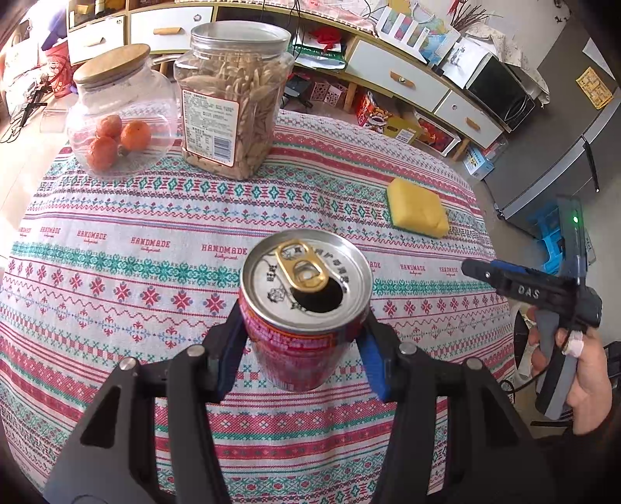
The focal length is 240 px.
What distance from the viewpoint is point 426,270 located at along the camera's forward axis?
0.266 metres

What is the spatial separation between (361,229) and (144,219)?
0.744 feet

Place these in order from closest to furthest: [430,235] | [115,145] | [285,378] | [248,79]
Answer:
1. [285,378]
2. [248,79]
3. [115,145]
4. [430,235]

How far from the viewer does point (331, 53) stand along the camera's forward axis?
0.708m

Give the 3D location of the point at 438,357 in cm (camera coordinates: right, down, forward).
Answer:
(15.7, 12.9, 21.6)

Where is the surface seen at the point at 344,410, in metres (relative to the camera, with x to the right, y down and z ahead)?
(0.038, 0.145, 0.168)

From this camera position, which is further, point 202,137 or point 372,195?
point 372,195

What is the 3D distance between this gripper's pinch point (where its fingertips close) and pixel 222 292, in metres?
0.084

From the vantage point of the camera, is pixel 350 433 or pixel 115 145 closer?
pixel 350 433

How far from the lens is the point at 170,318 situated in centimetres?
16.3

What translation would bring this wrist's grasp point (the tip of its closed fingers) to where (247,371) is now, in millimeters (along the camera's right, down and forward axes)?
(-40, 63, 31)

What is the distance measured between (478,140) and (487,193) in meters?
0.384

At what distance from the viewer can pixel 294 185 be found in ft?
0.829

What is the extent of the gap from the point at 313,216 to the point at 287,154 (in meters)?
0.091

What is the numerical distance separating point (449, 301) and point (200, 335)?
0.931ft

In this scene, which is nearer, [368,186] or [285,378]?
[285,378]

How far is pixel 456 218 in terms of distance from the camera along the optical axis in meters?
0.339

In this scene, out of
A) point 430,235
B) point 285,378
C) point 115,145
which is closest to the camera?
point 285,378

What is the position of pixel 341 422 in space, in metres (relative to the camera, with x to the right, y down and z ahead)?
(0.036, 0.154, 0.162)

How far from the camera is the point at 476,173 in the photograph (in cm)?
116.6

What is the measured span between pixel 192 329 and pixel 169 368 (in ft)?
0.371

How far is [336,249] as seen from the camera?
0.332 ft

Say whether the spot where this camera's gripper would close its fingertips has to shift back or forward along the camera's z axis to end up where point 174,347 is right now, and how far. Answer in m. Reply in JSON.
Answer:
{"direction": "forward", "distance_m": 0.023}

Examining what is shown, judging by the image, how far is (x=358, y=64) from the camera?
72.5cm

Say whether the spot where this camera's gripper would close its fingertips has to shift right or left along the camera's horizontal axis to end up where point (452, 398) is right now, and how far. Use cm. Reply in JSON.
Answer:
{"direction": "right", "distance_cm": 5.3}

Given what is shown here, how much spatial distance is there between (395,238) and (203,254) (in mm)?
215

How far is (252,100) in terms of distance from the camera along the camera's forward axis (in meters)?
0.160
